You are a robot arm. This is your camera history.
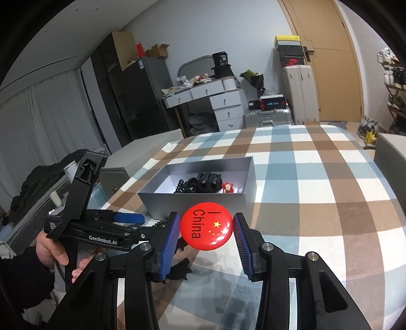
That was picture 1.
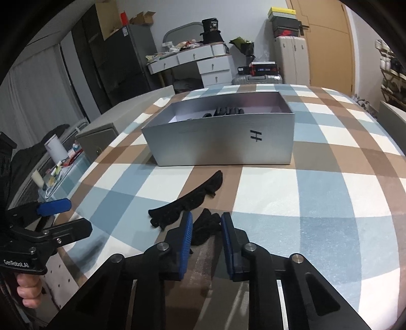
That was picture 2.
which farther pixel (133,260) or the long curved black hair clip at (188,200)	The long curved black hair clip at (188,200).
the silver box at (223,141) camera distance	17.0 centimeters.
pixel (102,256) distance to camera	12.8 centimeters.
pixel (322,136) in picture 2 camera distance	19.2 centimeters.
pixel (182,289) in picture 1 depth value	14.9 centimeters.
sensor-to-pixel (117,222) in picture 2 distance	16.3 centimeters.
